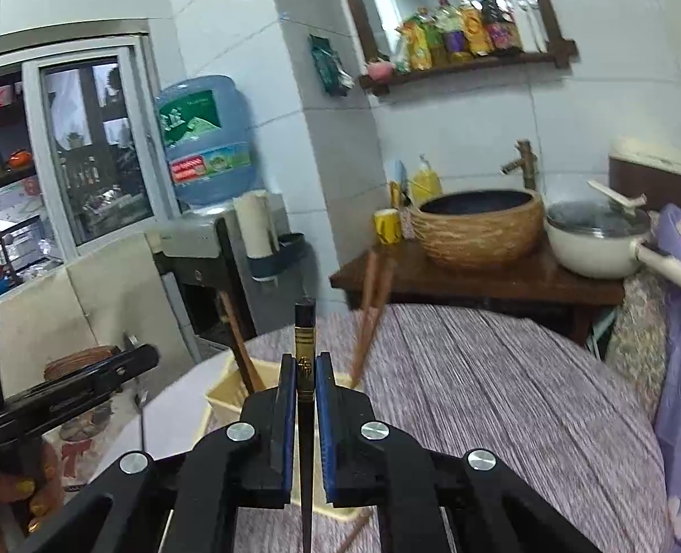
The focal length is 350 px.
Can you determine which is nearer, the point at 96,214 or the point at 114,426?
the point at 114,426

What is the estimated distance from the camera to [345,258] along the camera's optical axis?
107.5cm

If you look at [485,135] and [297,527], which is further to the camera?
[485,135]

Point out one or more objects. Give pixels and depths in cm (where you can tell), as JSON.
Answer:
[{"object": "black chopstick", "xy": [304, 351]}, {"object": "striped purple cloth", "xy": [501, 396], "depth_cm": 42.2}]

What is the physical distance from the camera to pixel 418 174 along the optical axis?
1.135 metres

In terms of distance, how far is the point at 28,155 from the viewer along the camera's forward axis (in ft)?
2.457

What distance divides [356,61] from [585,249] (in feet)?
3.267

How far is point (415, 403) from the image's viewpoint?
1.475ft

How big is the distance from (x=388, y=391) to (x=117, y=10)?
56.59 inches

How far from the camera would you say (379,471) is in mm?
70

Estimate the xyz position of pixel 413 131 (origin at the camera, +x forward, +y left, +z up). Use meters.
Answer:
(1.138, -0.266, 0.510)

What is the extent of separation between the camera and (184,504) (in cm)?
5.0

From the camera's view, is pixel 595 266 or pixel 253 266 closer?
pixel 595 266

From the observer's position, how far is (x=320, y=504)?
0.306m

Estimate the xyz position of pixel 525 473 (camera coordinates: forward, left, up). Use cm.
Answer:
(29.7, -21.0, -21.3)

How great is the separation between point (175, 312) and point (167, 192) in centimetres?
42.5

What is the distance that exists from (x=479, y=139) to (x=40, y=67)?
1451 mm

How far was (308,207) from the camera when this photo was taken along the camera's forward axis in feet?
3.348
